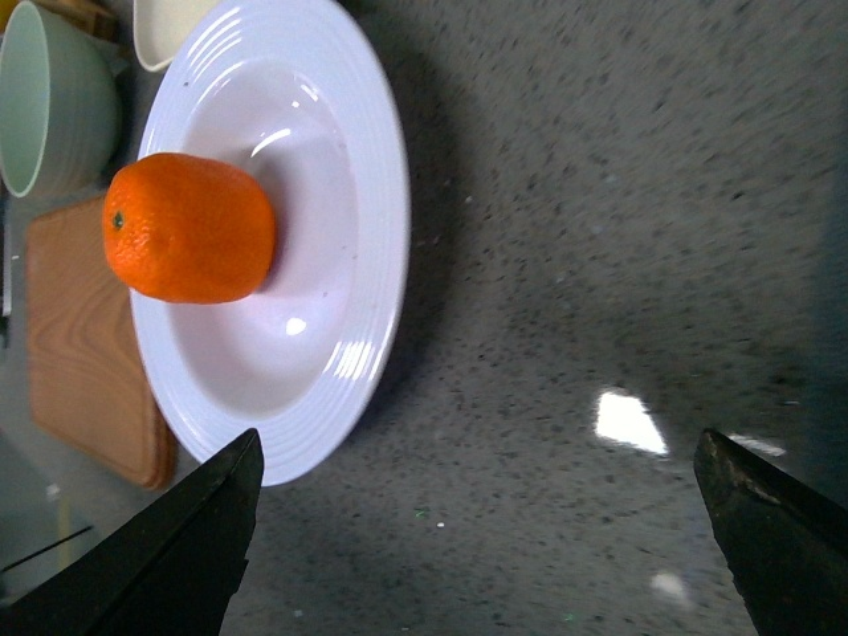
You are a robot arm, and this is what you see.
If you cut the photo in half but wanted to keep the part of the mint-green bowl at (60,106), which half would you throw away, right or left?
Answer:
right
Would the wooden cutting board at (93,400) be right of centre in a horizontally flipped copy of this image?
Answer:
yes
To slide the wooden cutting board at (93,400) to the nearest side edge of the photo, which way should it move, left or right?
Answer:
left
